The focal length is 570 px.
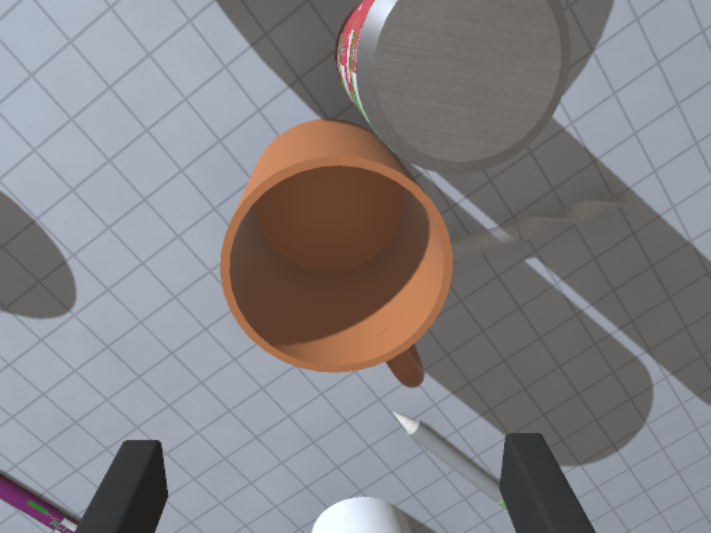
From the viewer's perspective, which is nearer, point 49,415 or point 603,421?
point 49,415

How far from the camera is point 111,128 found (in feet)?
0.863

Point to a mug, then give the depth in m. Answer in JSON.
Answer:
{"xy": [336, 253], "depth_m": 0.289}

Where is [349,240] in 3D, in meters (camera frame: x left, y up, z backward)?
(0.003, 0.013, -0.287)

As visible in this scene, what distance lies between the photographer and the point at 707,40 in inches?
10.57

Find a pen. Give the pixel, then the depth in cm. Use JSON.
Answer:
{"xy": [452, 458], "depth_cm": 33.4}

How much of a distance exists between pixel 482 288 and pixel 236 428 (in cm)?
15.9

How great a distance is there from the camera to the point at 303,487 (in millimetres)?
346

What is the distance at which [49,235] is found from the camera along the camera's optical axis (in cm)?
27.9

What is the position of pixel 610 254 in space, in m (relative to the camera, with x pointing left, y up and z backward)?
(-0.135, 0.006, -0.305)

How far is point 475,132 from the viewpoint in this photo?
0.465 feet

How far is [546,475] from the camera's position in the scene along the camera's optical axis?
12.0 cm

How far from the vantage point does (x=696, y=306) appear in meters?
0.320

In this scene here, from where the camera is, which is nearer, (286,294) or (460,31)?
(460,31)

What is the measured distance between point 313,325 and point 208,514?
185mm

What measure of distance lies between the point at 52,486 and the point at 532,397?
28.3cm

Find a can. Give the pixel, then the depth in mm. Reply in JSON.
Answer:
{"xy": [454, 77], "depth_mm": 137}

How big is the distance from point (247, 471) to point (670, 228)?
0.271 m

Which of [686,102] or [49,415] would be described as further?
[49,415]

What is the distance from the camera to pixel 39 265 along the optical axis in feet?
0.932
